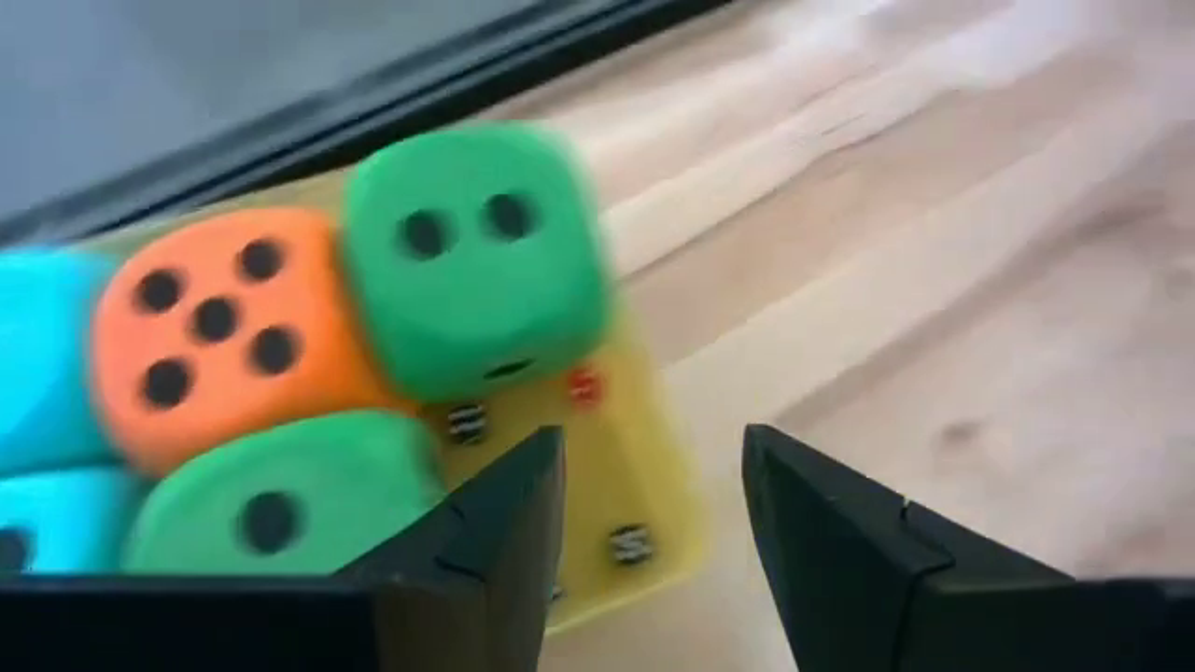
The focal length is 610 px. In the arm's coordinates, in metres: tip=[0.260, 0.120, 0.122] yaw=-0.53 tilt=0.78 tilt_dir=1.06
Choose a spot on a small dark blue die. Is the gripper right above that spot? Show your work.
Small dark blue die: at (632, 549)
Spot straight below the gripper: (638, 540)
Error right in the image ≈ -0.003 m
Error up in the image ≈ -0.003 m
Image right, in the arm's axes = (cos(yaw), sin(yaw)) = (cos(-0.53), sin(-0.53)) = (0.863, -0.506)
Image up, in the arm's axes = (-sin(yaw), cos(yaw)) = (0.506, 0.863)
Move = error right * image right + error up * image up = -0.003 * (0.863, -0.506) + (-0.003) * (0.506, 0.863) = (-0.004, -0.001) m
Target = tip + move = (0.260, 0.120) + (-0.004, -0.001) = (0.256, 0.119) m
Length of the move = sqrt((-0.004)^2 + (-0.001)^2) = 0.004 m
Lined up (within 0.02 m)? 0.004 < 0.02, so yes
